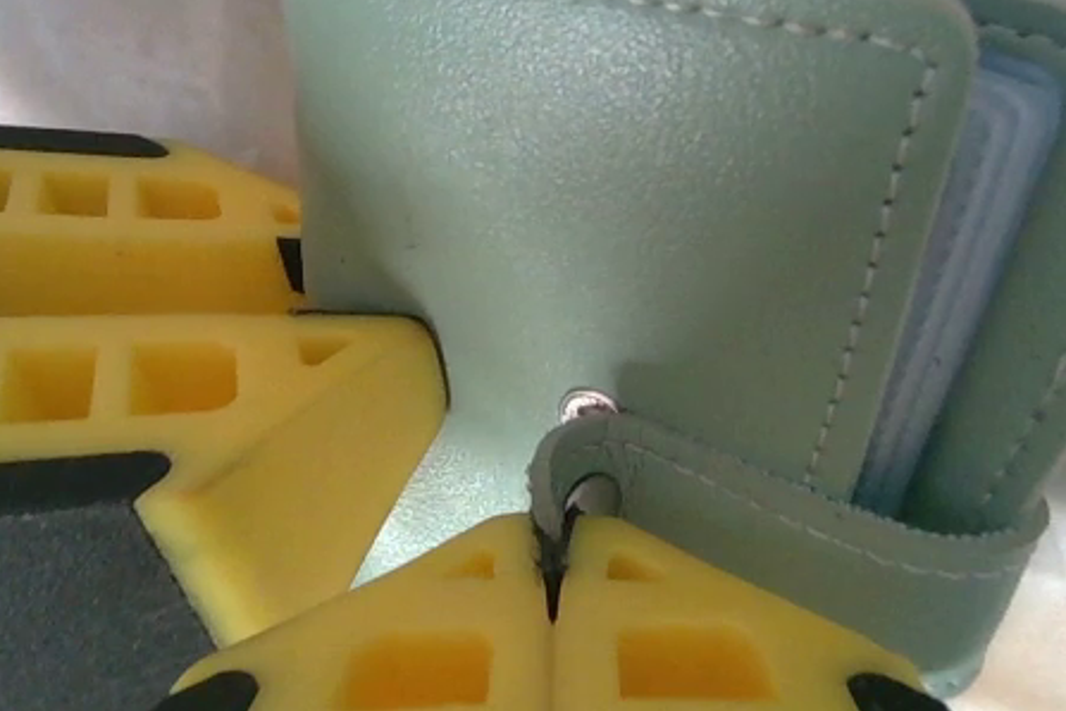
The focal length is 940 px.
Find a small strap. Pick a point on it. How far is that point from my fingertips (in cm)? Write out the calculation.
Where the fingertips would meet: at (557, 570), depth ≈ 9.3 cm
Small strap: at (924, 592), depth ≈ 8.4 cm
Ahead = object depth − fingertip depth = 8.4 − 9.3 = -0.9 cm
Right of the fingertips ≈ 3.3 cm
Down from the fingertips ≈ -0.1 cm
Total distance = √(ahead² + right² + down²) = √((-0.9)² + 3.3² + (-0.1)²) = 3.4 cm
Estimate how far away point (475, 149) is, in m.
0.09
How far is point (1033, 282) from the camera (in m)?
0.08
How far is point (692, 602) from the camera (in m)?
0.07
